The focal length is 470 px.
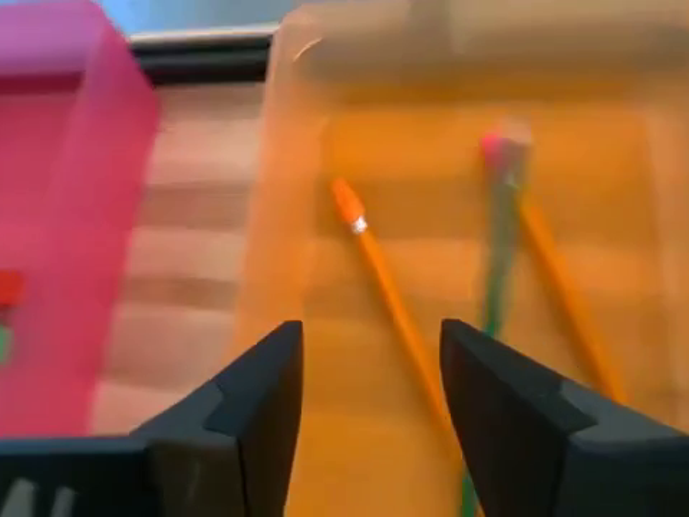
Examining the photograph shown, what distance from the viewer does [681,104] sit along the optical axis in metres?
0.230

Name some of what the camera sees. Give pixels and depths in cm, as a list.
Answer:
- pencils (389, 305): 22.7 cm

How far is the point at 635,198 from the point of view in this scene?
0.226m

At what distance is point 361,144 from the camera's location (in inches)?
10.17

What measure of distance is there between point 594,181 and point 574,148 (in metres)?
0.020

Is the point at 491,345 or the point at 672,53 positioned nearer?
the point at 491,345

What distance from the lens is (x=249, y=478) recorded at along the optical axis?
0.061 meters

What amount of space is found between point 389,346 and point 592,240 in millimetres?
109

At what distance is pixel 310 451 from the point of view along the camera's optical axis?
8.54 inches

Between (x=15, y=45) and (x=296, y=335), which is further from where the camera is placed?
(x=15, y=45)

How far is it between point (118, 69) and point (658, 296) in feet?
0.946

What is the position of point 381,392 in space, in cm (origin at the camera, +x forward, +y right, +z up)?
(22.0, 1.7, -6.3)

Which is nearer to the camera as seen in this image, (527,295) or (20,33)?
(527,295)

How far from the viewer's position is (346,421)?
0.717ft

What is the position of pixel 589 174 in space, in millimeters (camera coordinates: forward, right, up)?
(233, 121, 42)

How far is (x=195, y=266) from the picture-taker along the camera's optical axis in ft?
0.837

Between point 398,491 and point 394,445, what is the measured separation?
0.063 feet

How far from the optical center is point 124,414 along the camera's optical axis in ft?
0.778
